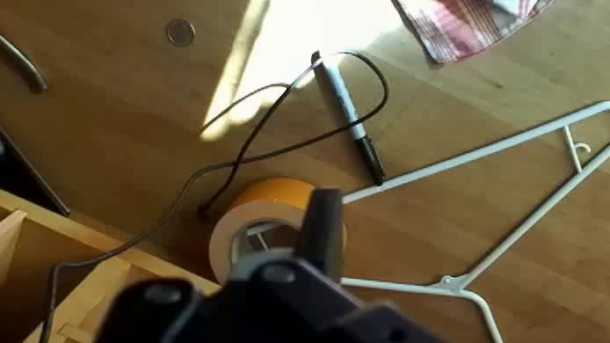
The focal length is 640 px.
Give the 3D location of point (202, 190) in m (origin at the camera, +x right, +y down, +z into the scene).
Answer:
(-0.097, 0.018, 0.642)

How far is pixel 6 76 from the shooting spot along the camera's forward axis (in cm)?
63.4

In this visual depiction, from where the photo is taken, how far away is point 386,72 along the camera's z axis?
1.823ft

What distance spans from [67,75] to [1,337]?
231 mm

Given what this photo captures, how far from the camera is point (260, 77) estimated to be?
1.911 feet

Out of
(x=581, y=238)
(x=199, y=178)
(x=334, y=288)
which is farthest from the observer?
(x=199, y=178)

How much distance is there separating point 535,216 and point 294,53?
0.266 metres

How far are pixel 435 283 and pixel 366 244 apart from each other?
8.0 cm

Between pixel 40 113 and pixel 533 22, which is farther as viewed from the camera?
pixel 40 113

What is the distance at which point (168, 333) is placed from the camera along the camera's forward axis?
10.3 centimetres

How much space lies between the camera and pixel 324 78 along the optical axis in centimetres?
57.0

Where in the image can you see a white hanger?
[526,225]

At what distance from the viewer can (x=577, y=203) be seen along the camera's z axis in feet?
1.867

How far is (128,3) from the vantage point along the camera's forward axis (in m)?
0.580

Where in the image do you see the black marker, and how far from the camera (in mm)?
(344, 98), 567 mm

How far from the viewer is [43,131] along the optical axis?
65.1 cm

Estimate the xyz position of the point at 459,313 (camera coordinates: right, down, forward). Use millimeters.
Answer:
(156, 143, 643)

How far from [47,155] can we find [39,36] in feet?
0.384

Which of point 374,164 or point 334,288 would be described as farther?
point 374,164
